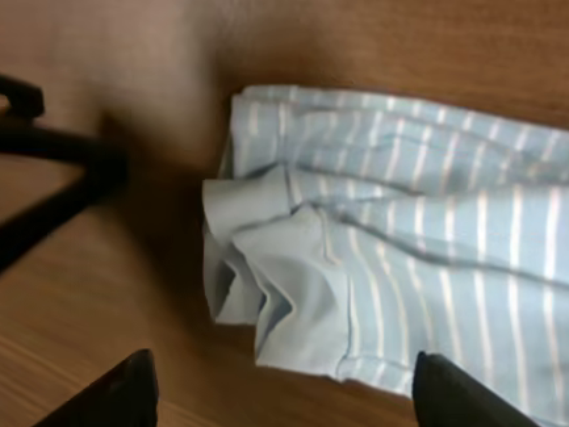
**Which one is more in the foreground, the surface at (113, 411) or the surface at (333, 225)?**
Should be the surface at (113, 411).

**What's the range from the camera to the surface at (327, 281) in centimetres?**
Roughly 15.4 centimeters.

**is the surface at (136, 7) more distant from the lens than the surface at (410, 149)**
yes

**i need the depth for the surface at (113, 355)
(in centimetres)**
It's roughly 25.4 centimeters from the lens.

